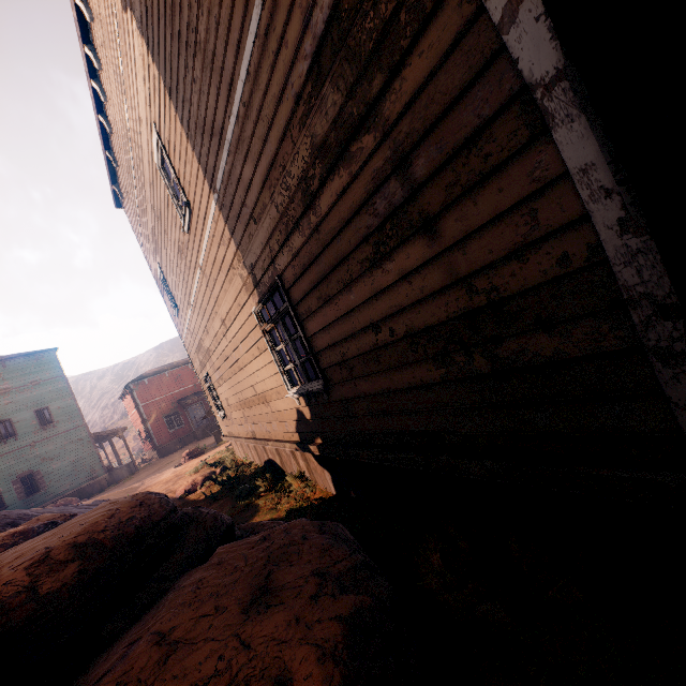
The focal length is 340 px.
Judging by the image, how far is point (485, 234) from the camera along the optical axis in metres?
1.95

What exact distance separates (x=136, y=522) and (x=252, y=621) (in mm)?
1744

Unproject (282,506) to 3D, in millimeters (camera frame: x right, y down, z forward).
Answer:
(-1098, 2964, 6219)

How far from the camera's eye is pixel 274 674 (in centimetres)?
171

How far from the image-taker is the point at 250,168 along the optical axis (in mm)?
3918

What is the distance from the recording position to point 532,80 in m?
1.50

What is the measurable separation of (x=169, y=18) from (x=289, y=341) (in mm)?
4254

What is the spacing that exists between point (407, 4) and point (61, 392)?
31.9 meters

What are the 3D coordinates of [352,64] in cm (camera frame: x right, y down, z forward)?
(6, -183, 226)

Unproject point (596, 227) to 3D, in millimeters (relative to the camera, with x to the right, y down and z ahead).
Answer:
(1104, -502, 1493)

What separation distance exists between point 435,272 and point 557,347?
87 centimetres

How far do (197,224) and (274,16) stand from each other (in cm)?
427

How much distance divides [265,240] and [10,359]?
1167 inches

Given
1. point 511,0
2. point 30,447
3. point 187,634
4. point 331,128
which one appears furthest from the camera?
point 30,447

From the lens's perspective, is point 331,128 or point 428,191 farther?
point 331,128

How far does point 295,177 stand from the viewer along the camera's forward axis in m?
3.24

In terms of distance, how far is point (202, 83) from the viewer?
4.17 meters

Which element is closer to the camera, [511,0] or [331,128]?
[511,0]

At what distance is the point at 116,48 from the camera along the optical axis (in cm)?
657

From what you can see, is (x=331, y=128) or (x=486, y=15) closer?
(x=486, y=15)

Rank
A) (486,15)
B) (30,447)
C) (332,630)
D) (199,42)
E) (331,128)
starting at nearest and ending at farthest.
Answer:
(486,15)
(332,630)
(331,128)
(199,42)
(30,447)

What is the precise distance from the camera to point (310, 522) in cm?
347

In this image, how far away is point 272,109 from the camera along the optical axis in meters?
3.15
